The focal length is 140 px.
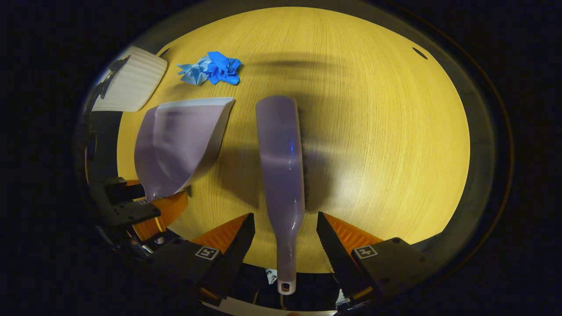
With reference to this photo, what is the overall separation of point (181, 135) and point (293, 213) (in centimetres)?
21.1

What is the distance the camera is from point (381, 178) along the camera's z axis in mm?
150

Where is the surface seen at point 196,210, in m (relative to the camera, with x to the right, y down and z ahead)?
(-0.154, 0.099, 0.203)

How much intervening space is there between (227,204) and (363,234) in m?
0.18

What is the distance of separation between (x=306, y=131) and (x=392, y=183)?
14.4cm

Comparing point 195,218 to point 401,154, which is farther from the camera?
point 195,218

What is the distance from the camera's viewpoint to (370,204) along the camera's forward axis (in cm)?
15.6

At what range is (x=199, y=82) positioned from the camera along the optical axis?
15.4cm

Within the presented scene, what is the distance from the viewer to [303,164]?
163 millimetres

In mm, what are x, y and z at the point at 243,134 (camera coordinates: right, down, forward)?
(-49, -39, 170)

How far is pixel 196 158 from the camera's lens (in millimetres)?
182

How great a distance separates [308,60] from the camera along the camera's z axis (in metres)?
0.14

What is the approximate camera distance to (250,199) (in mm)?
181

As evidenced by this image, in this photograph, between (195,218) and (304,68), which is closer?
(304,68)

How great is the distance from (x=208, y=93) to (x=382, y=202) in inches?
12.29

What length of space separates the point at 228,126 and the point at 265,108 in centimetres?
7.1

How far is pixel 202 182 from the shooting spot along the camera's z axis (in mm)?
191

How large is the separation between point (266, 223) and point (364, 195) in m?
0.14

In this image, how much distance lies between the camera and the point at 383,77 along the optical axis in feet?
0.42

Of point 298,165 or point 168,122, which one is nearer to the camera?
point 298,165

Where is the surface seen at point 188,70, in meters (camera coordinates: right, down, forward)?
(-0.136, -0.150, 0.127)
